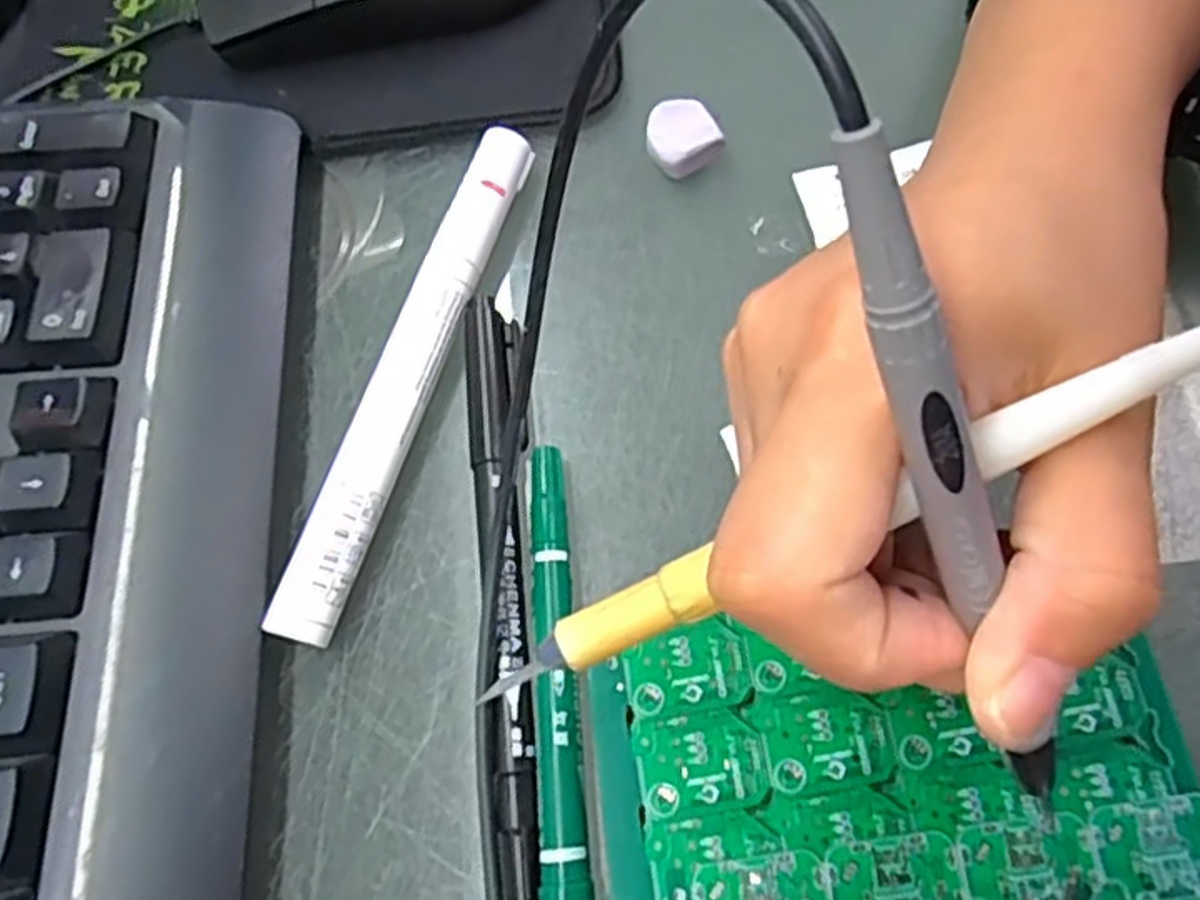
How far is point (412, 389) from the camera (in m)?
0.234
